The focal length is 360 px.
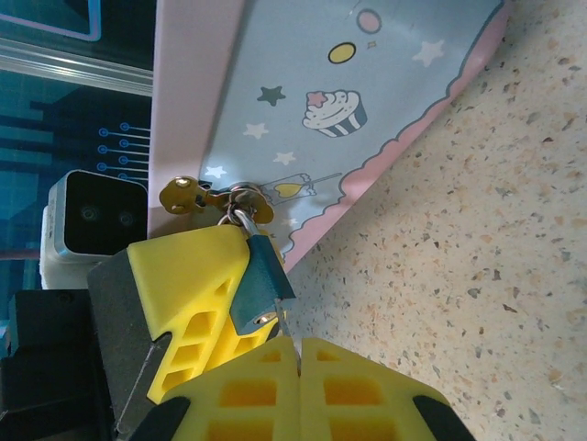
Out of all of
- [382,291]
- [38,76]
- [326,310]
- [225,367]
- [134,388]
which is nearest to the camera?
[225,367]

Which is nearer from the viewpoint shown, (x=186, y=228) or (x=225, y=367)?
(x=225, y=367)

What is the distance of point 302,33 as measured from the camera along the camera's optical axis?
0.265ft

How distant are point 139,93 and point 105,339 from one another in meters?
0.773

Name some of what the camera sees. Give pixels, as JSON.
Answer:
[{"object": "thin key", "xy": [285, 323]}]

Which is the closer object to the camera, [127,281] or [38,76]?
[127,281]

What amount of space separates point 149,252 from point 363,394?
79mm

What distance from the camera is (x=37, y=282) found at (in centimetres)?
63.6

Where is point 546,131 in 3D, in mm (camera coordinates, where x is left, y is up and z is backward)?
(-69, 25, -97)

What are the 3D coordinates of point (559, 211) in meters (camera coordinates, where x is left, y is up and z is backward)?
(-0.070, 0.003, -0.093)

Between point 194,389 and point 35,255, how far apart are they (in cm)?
72.9

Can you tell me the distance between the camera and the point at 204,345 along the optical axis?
120 mm

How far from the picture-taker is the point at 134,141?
755 mm

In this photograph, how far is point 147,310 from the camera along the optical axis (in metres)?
0.107

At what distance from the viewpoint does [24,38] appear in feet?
2.143

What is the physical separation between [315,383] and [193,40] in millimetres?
75

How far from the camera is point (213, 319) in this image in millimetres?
117

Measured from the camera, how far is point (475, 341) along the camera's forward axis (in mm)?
113
